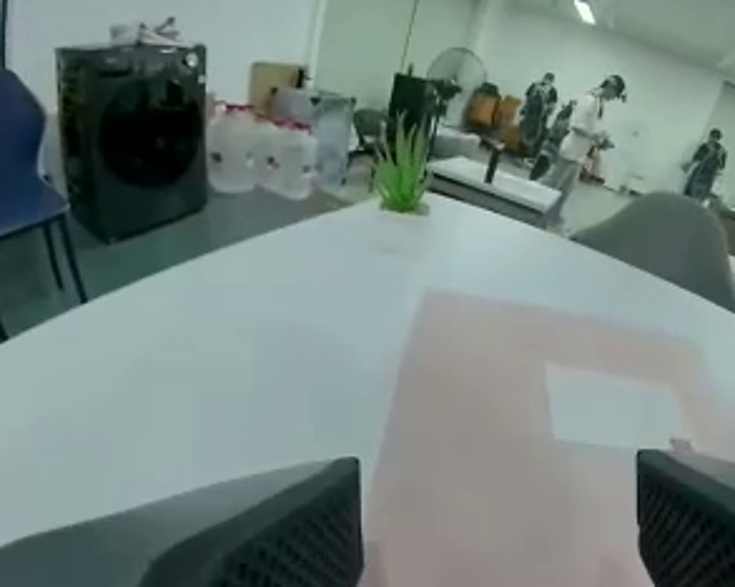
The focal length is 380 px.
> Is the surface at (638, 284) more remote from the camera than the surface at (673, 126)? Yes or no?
No.
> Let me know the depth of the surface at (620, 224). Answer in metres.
0.82
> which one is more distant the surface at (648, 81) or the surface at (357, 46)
surface at (648, 81)
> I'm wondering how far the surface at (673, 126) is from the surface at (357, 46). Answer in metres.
4.93
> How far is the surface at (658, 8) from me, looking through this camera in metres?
2.98
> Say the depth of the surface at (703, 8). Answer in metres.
2.39
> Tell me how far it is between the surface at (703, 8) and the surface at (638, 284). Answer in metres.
4.90
